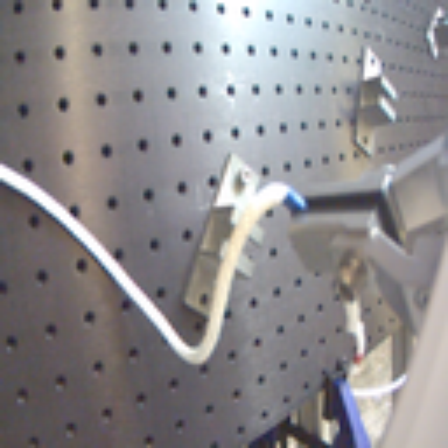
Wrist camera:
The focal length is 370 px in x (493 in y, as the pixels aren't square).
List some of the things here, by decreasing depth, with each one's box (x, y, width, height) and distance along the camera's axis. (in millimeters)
metal clip bracket: [354, 49, 45, 105], 352 mm
blue plastic object: [329, 378, 42, 70], 319 mm
metal clip bracket: [186, 154, 76, 161], 270 mm

